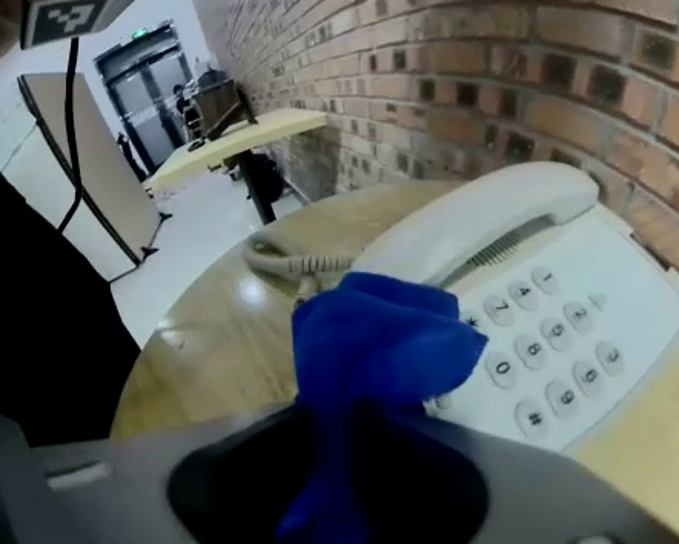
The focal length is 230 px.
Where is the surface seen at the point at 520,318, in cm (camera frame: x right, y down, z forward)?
(9.9, 2.4, 10.7)

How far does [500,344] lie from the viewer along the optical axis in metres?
0.103

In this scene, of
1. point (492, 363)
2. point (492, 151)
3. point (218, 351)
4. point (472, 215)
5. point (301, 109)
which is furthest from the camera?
point (301, 109)

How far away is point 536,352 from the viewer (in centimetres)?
9.5

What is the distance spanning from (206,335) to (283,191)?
2069 mm

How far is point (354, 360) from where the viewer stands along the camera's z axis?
0.325 feet

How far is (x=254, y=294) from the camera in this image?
204 mm

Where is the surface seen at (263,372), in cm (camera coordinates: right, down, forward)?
(-5.4, 7.1, 15.1)

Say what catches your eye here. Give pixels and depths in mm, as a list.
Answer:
- cleaning cloth [377, 344]: 100 mm

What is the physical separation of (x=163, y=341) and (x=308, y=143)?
1168mm

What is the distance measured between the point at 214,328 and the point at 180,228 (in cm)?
232.6

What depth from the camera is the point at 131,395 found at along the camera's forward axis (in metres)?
0.143

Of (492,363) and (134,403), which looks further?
(134,403)

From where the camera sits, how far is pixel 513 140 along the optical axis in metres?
0.288

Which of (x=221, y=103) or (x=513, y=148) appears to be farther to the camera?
(x=221, y=103)

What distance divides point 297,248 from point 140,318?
1583 millimetres

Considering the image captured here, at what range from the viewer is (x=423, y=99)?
0.404 metres

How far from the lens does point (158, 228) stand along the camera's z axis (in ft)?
6.825
